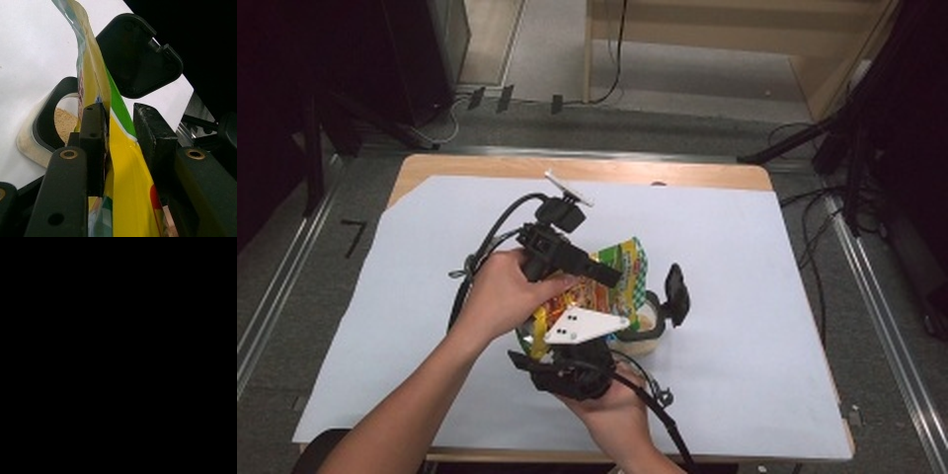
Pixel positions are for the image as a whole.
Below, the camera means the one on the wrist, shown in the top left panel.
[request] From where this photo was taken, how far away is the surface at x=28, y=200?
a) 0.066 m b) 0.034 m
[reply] a) 0.066 m
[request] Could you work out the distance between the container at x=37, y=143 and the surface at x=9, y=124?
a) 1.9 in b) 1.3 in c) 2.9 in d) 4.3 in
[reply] c) 2.9 in
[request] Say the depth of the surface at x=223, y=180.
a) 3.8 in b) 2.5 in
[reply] b) 2.5 in
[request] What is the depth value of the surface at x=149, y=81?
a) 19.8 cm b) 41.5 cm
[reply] a) 19.8 cm
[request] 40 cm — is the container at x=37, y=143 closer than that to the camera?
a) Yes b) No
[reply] a) Yes
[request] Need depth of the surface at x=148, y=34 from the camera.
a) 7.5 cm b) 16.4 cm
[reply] b) 16.4 cm
